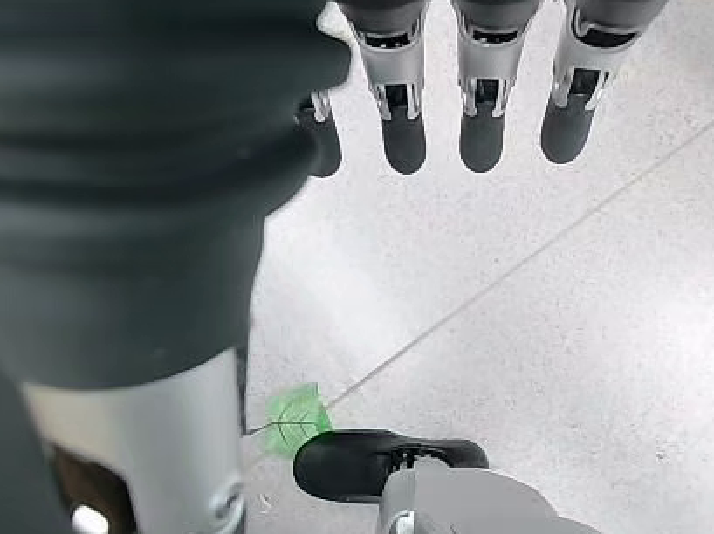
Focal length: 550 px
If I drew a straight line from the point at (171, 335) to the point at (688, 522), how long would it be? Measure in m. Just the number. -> 0.619
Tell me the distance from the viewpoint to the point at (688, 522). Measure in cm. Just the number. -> 51.2
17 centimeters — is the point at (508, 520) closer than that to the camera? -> no
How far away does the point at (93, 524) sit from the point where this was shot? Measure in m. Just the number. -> 0.083
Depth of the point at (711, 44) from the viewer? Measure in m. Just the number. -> 0.599
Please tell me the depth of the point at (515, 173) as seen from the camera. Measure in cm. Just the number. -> 60.0
